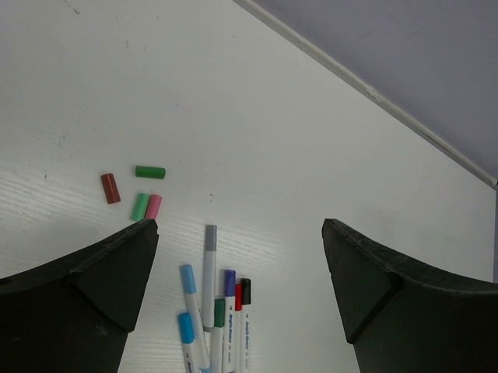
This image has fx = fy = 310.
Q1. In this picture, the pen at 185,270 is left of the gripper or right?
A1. left

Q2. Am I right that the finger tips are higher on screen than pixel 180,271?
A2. yes

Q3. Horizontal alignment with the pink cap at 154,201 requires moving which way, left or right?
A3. left

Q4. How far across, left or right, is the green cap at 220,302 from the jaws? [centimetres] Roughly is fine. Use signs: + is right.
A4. -3

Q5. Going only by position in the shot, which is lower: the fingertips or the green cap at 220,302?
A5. the green cap at 220,302

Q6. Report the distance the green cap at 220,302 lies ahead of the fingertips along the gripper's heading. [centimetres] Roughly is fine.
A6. 4

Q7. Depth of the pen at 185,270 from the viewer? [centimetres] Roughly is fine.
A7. 34

